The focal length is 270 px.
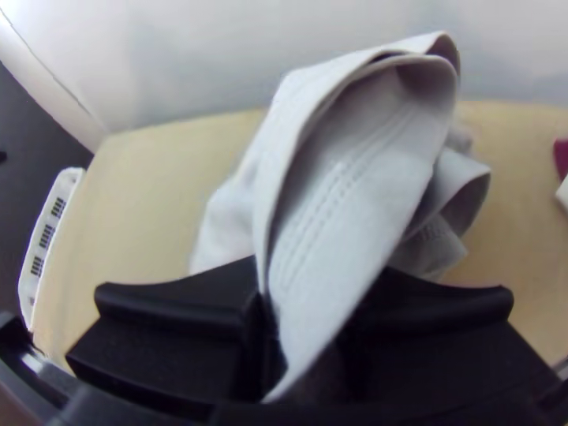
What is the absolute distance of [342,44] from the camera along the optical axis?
37.1 cm

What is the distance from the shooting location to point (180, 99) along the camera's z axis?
62.5 centimetres

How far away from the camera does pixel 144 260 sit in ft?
1.19

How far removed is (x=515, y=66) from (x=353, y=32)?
283 mm

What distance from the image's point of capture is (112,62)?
54.4cm

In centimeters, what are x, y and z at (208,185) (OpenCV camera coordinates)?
(-10.7, -3.7, 37.2)

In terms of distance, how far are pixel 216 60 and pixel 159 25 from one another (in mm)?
152

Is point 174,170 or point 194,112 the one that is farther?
point 194,112

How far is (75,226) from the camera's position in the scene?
529 millimetres

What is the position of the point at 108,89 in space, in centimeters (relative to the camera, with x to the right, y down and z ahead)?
(-57.5, -36.9, 66.7)

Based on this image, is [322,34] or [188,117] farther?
[188,117]

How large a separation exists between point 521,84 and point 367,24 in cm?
29.5

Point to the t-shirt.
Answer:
(353, 166)

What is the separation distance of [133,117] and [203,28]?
1.694 feet

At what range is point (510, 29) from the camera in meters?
0.22

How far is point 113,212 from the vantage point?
1.513 feet

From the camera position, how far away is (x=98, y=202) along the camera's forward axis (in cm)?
51.6

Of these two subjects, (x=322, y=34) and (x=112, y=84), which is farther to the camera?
(x=112, y=84)
